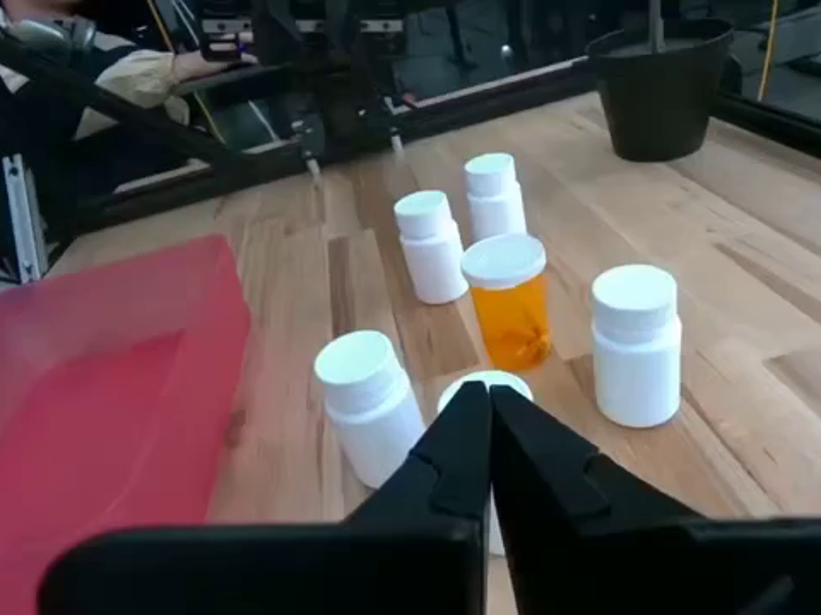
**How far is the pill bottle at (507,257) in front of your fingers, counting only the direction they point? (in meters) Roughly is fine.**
About 0.19 m.

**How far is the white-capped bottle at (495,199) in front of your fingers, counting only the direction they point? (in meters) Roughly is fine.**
About 0.30 m.

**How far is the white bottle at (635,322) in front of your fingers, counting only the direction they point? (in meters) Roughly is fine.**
About 0.12 m.

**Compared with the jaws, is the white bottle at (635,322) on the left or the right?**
Right, I think.

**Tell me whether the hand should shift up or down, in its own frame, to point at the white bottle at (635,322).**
In the gripper's own frame, the vertical direction toward the white bottle at (635,322) is down.

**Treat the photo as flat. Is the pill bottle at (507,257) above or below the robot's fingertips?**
The pill bottle at (507,257) appears above the robot's fingertips in the photo.

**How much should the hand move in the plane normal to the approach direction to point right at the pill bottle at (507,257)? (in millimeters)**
Aligning the claw with the pill bottle at (507,257) in the end effector's frame takes 23 mm to the right and 23 mm down.

